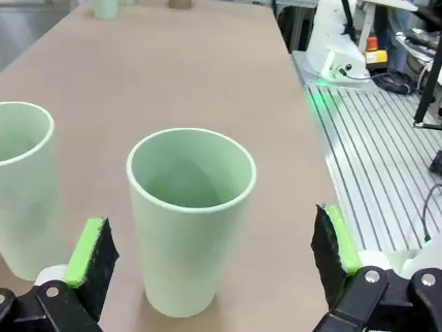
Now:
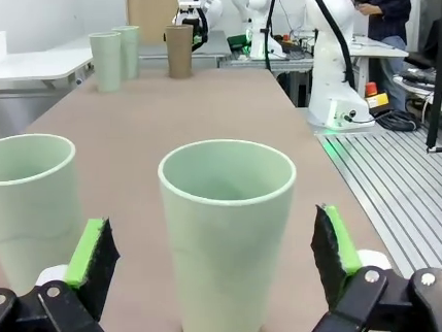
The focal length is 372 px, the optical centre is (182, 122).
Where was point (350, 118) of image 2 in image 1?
[345, 71]
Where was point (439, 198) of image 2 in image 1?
[417, 173]
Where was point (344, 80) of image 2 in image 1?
[344, 33]
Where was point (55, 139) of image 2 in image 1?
[35, 110]
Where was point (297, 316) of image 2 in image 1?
[250, 287]
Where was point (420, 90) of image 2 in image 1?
[421, 54]
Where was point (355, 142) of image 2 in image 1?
[346, 97]
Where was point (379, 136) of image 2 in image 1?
[371, 95]
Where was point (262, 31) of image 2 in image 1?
out of view
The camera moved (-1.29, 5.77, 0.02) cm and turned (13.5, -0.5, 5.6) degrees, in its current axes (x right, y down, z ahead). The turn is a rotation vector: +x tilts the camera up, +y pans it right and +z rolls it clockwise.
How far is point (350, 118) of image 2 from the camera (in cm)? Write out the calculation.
Match in image 1: (345, 71)
Lens distortion: too large to triangulate
Estimated depth: about 102.4 cm
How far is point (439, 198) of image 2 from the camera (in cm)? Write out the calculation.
Match in image 1: (417, 173)
Lens distortion: too large to triangulate
Estimated depth: about 66.6 cm
